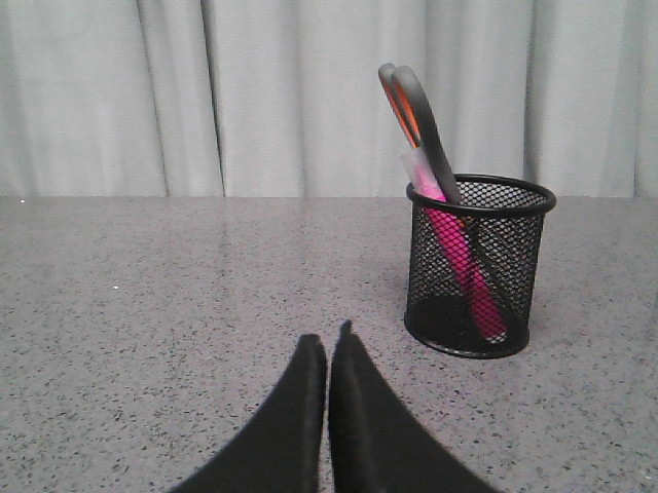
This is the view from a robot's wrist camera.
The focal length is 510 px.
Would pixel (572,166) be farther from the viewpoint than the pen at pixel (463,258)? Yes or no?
yes
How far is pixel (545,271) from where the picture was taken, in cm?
43.8
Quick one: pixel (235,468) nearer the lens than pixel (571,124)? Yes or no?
yes
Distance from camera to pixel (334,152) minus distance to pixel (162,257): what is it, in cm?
21.1
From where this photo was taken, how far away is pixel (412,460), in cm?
6.8
